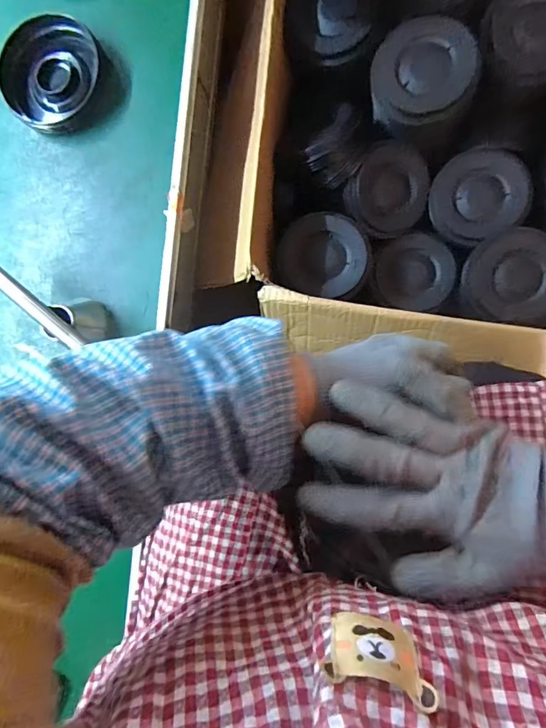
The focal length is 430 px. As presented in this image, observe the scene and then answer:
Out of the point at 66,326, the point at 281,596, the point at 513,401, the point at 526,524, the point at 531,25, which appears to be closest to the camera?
the point at 526,524

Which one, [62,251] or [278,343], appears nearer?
[278,343]

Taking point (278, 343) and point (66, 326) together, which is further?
point (66, 326)

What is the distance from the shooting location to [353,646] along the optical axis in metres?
0.182

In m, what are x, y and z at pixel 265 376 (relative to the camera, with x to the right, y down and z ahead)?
(-0.004, 0.007, 0.247)

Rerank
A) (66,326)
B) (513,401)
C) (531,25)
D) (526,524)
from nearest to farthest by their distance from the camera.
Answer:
(526,524) → (513,401) → (66,326) → (531,25)

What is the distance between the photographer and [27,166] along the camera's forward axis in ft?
1.645

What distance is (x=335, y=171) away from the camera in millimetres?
549

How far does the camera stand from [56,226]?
1.640 feet

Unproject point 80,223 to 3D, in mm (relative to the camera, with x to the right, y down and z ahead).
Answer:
(-225, -165, 499)

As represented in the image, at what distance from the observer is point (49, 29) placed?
18.06 inches

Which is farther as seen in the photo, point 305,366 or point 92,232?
point 92,232

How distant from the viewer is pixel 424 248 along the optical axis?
0.593 m

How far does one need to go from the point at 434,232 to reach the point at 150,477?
0.525 metres

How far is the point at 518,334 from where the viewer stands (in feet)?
1.501

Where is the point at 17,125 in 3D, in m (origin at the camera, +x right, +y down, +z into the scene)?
(-0.303, -0.283, 0.503)

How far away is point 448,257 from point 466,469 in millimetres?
420

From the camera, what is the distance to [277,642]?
0.225 metres

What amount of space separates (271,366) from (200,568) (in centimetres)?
21.3

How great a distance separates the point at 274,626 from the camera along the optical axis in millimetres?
238

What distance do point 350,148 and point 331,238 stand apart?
0.116m

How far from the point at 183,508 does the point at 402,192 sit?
480mm

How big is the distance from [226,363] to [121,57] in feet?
1.458
